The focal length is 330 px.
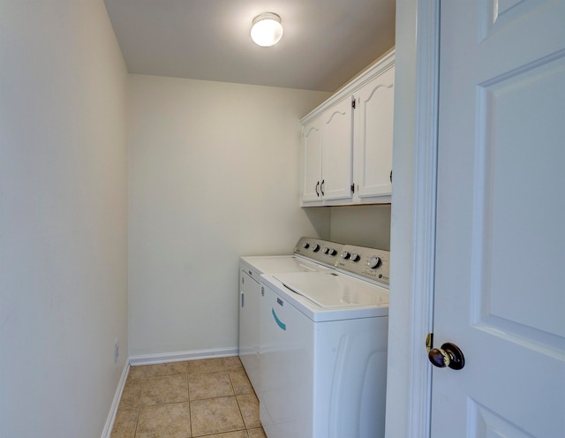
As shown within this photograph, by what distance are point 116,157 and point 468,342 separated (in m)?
2.24

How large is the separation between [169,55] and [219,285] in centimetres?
192

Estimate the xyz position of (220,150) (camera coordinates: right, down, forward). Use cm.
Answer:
(-56, -62, 295)

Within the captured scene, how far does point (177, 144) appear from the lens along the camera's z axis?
9.34 ft

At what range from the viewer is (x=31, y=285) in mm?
939

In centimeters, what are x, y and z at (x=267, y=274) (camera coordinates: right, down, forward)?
(-9, 35, 206)

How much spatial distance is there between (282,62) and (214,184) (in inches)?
45.9

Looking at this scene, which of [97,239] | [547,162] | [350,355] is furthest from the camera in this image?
[97,239]

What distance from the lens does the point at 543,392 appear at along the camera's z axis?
644 millimetres

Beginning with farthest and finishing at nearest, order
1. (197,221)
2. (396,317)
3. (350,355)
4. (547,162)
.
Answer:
(197,221), (350,355), (396,317), (547,162)

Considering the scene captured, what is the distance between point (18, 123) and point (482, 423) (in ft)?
4.56

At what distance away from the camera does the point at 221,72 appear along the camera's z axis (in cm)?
273

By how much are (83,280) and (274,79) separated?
2213 mm

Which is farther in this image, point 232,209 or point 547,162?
point 232,209

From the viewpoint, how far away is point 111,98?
208 centimetres

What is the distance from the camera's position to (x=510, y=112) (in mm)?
723

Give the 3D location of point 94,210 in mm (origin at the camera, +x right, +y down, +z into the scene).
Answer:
(-946, -42, 1652)

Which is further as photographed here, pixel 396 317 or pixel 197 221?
pixel 197 221

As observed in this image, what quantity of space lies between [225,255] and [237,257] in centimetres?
11

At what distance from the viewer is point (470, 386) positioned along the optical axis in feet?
2.62

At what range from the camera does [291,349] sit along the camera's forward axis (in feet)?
4.89

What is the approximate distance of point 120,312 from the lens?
2.40 m

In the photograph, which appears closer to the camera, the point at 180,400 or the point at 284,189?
the point at 180,400
